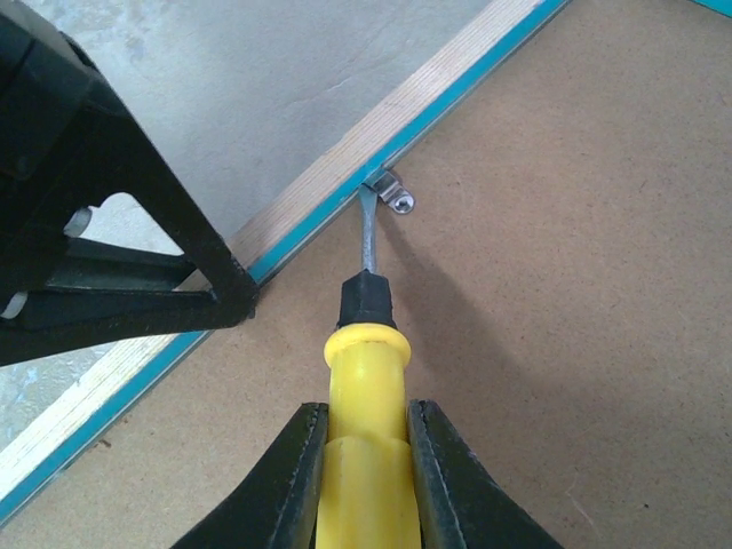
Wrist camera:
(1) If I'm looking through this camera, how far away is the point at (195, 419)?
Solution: 139 mm
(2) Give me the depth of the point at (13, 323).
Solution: 89 mm
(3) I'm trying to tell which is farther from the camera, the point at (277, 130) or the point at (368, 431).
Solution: the point at (277, 130)
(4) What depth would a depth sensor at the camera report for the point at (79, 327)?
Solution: 100 mm
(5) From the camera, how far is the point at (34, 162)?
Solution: 67 mm
